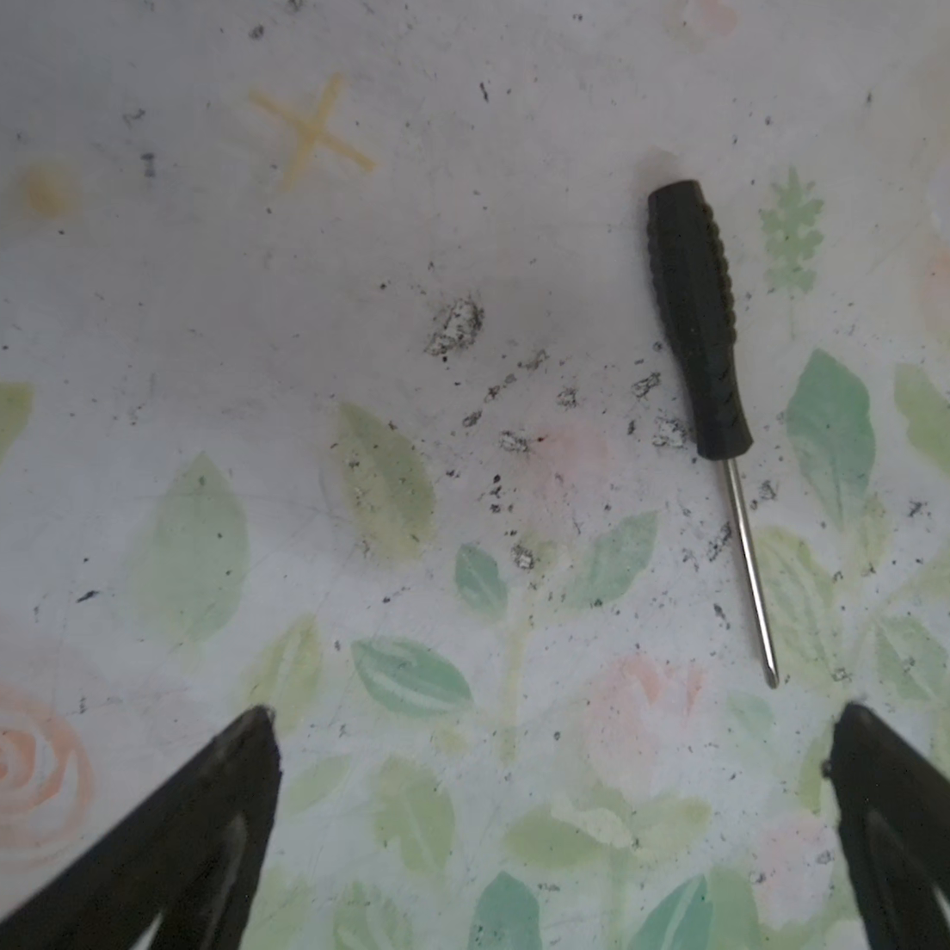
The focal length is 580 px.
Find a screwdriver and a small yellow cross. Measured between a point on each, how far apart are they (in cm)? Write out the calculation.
Screwdriver: pixel (685, 245), depth ≈ 15.8 cm
Small yellow cross: pixel (312, 134), depth ≈ 15.1 cm
Offset across the image ≈ 10.2 cm
Depth offset = 15.8 - 15.1 = 0.7 cm
Total distance = sqrt(offset across the image^2 + depth offset^2) = sqrt(10.2^2 + 0.7^2) = 10.2 cm
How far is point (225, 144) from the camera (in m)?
0.15
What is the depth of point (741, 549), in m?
0.18
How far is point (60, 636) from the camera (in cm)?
14.8
